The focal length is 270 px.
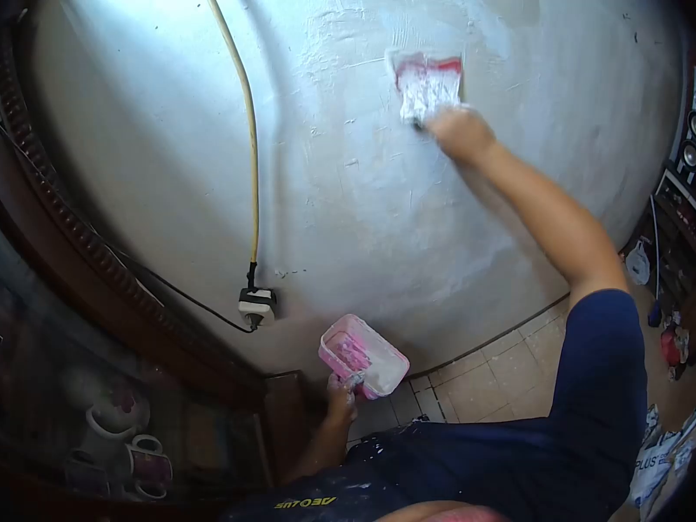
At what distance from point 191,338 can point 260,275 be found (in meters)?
0.206

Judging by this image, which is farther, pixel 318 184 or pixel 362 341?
pixel 362 341

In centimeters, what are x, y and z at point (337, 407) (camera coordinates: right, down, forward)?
(-1.8, 27.6, 45.1)

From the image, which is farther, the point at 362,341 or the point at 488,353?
the point at 488,353

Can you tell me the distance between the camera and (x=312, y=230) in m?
0.462

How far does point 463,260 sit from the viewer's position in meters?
0.670

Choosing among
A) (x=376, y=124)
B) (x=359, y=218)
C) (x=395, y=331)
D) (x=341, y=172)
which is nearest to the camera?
(x=376, y=124)

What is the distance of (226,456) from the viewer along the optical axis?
0.476 meters

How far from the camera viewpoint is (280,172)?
373mm

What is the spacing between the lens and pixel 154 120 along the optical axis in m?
0.251

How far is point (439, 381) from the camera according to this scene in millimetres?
1371

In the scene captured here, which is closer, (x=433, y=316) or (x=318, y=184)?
(x=318, y=184)

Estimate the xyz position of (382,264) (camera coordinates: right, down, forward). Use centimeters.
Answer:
(7.4, 0.7, 58.0)

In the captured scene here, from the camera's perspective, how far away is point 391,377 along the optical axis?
563 mm

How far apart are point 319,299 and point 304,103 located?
429 mm

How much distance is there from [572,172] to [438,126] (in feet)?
2.019

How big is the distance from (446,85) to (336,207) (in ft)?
0.893

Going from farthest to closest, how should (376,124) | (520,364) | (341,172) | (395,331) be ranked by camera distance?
1. (520,364)
2. (395,331)
3. (341,172)
4. (376,124)

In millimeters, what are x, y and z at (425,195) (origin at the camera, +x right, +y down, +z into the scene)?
(143, -121, 473)

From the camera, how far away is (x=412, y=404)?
1305 mm

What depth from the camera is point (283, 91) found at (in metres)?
0.288

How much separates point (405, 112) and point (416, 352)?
968mm

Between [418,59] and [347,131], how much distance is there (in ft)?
0.511
